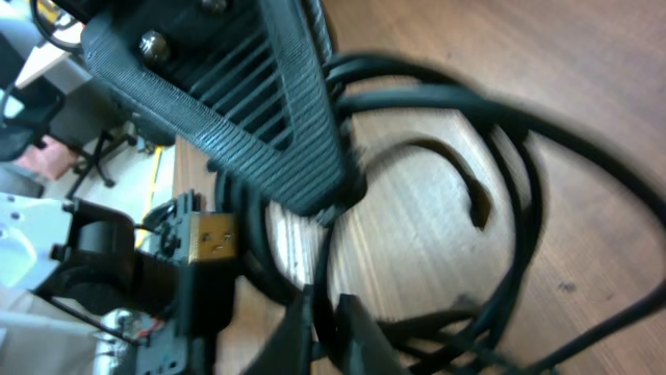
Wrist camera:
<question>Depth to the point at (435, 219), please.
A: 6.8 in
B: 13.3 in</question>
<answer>B</answer>
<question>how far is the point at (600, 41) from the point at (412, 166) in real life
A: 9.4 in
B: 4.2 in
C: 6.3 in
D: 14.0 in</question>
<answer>A</answer>
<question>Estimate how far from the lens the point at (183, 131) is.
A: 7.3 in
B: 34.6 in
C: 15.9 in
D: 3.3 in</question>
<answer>D</answer>
